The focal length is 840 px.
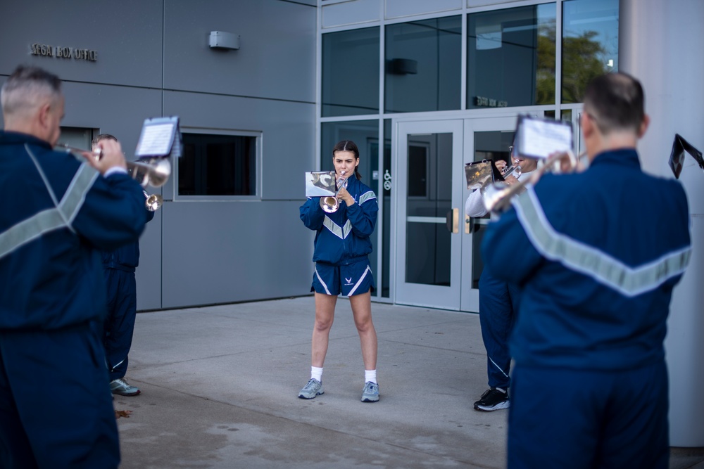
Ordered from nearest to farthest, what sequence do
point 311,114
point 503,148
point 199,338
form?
point 199,338
point 503,148
point 311,114

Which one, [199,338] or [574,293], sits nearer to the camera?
[574,293]

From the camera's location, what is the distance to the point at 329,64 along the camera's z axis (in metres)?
11.7

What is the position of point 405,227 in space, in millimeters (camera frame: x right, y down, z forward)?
(679, -90, 10703)

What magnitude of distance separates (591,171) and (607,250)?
0.24m

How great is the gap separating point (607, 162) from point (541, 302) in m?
0.47

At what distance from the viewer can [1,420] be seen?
2854 mm

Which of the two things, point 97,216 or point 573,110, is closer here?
point 97,216

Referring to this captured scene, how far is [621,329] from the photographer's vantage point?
2502 mm

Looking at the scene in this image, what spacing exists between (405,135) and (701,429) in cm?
660

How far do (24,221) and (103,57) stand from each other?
7232 millimetres

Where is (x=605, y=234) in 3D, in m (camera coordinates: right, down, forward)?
(0.75, 0.00, 2.48)

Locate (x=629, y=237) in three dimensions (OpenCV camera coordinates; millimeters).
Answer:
(826, 8, 2498)

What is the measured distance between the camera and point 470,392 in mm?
6215

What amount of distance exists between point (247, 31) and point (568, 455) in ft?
30.4

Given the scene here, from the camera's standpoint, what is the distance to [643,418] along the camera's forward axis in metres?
2.56

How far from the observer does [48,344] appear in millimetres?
2797

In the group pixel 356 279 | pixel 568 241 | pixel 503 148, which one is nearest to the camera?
pixel 568 241

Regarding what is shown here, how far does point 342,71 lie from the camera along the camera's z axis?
11.5 meters

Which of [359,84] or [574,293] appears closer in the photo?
[574,293]

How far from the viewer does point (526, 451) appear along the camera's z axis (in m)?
2.59

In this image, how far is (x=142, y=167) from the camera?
3016 mm

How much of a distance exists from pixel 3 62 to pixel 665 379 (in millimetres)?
7966
